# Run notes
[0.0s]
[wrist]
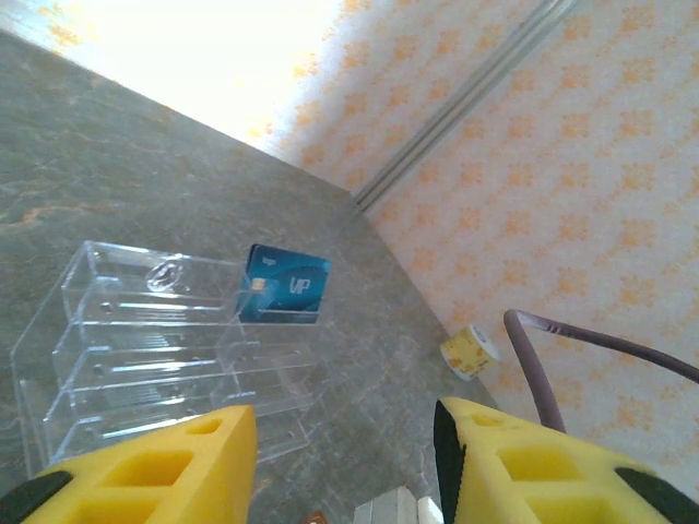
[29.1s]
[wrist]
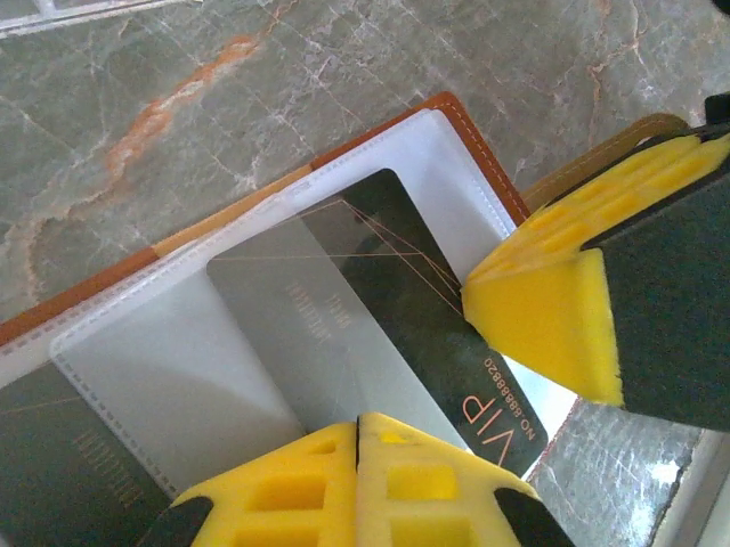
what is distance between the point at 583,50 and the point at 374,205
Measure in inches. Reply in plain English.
approx 5.9 inches
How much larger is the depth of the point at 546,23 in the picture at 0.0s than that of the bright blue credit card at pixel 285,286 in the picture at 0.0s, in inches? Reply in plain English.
18.7 inches, approximately.
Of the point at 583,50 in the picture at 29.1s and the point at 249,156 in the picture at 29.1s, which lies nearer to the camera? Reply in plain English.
The point at 249,156 in the picture at 29.1s is closest.
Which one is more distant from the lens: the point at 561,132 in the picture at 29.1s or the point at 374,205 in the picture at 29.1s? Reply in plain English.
the point at 561,132 in the picture at 29.1s
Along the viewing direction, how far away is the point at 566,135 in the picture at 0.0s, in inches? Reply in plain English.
Estimated at 30.3 inches.
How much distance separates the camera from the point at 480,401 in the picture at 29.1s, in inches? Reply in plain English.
Close to 4.6 inches.
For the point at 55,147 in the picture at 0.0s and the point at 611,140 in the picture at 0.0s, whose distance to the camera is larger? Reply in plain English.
The point at 611,140 in the picture at 0.0s.
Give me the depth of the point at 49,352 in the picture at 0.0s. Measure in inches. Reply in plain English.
I'd estimate 10.1 inches.
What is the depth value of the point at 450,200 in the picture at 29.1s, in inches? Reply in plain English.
I'd say 5.1 inches.
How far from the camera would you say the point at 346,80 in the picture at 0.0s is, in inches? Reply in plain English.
Roughly 28.7 inches.
